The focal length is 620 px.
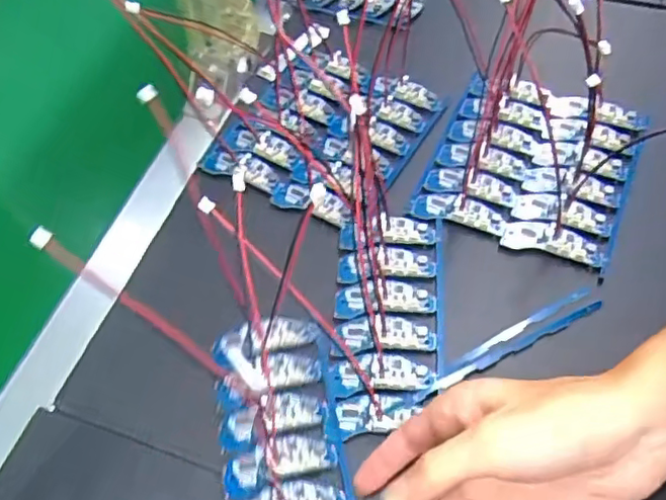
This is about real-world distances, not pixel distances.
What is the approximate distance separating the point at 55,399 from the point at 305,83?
11.95 inches

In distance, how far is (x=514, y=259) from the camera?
1.420ft

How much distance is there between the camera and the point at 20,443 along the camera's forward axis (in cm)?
38.0

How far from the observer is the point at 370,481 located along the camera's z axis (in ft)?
1.124

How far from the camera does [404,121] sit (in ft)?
1.601

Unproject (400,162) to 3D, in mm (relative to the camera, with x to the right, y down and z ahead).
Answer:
(51, -66, 464)

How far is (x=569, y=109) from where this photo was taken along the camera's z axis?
0.488 meters

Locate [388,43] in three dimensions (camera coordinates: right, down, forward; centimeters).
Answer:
(5.0, -18.9, 56.4)

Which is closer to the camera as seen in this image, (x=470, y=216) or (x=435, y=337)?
(x=435, y=337)

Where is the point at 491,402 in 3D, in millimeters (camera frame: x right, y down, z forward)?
(74, 71, 289)

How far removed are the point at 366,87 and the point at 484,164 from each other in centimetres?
12.2

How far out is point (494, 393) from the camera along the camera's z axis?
292 mm

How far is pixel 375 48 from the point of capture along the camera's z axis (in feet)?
1.872

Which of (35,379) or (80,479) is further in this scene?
(35,379)

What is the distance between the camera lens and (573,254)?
1.350 ft

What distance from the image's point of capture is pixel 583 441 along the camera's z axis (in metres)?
0.268

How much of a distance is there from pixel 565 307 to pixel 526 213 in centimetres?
7.5

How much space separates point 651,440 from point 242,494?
0.209m

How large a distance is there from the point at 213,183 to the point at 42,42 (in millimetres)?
784

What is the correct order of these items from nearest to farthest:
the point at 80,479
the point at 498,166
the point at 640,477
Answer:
the point at 640,477 → the point at 80,479 → the point at 498,166

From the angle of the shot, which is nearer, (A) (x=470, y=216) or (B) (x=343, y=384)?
(B) (x=343, y=384)

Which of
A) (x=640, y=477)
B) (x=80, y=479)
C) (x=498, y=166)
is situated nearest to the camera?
(x=640, y=477)

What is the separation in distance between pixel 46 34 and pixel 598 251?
1.005 meters
